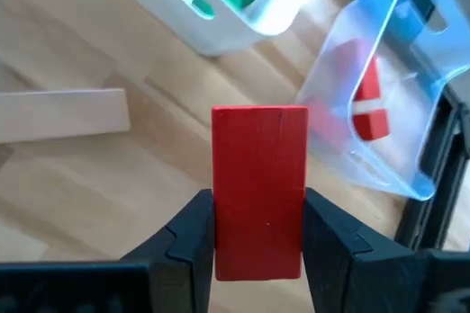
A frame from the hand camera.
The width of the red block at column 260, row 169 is 3 centimeters.
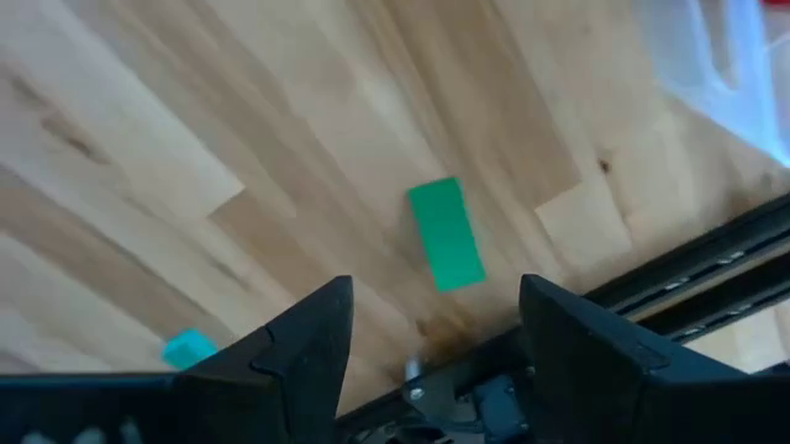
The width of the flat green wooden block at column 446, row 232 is 3 centimeters.
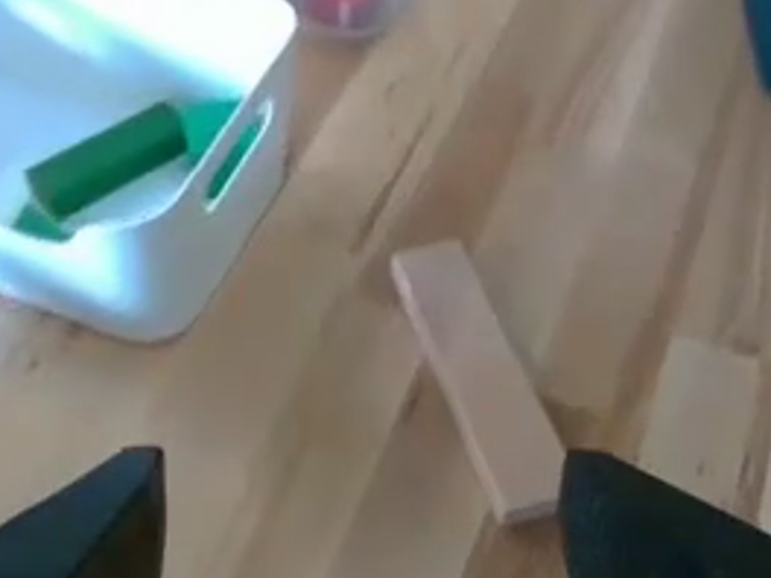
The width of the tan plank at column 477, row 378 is 3 centimeters.
